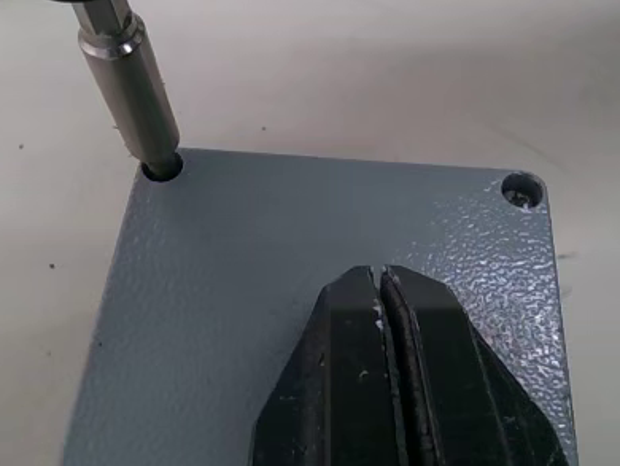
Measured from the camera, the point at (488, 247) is 0.109 m away.
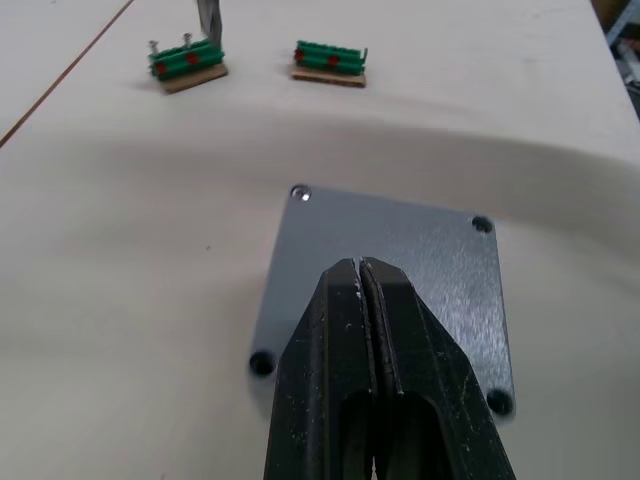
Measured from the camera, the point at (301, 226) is 0.130 m away.
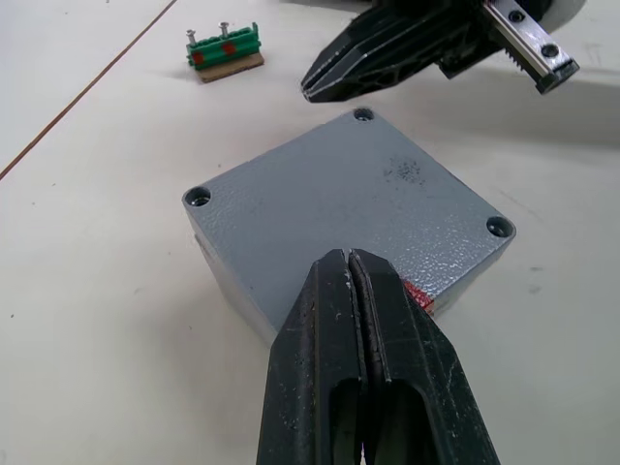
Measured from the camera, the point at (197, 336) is 0.149 m away.
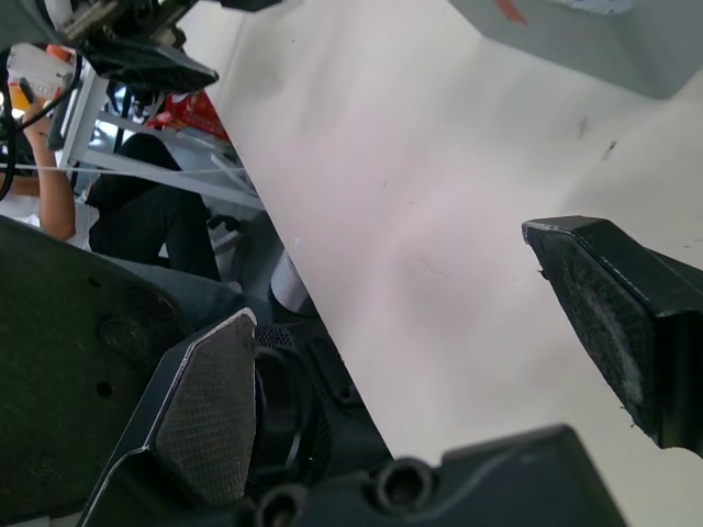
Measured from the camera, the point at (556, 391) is 0.126 m away.
